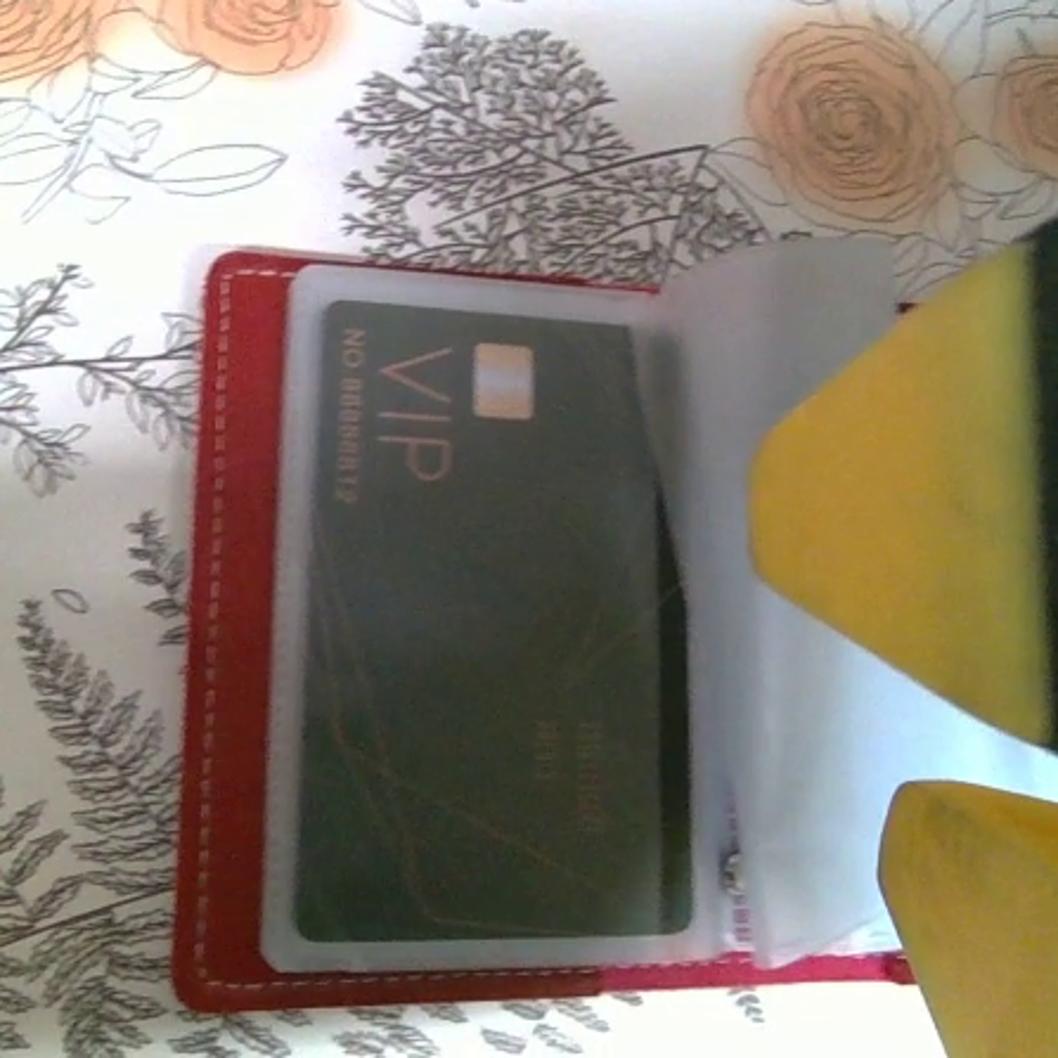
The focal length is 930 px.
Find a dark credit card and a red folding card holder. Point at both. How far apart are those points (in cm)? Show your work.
Dark credit card: at (495, 756), depth ~ 12.8 cm
Red folding card holder: at (223, 973), depth ~ 12.2 cm
Offset across the image ~ 4.6 cm
Depth offset = 12.8 - 12.2 = 0.6 cm
Straight-line distance = sqrt(offset across the image**2 + depth offset**2) = sqrt(4.6**2 + 0.6**2) = 4.6 cm
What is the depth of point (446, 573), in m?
0.131
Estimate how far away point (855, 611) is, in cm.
7.8
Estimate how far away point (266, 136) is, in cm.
14.8
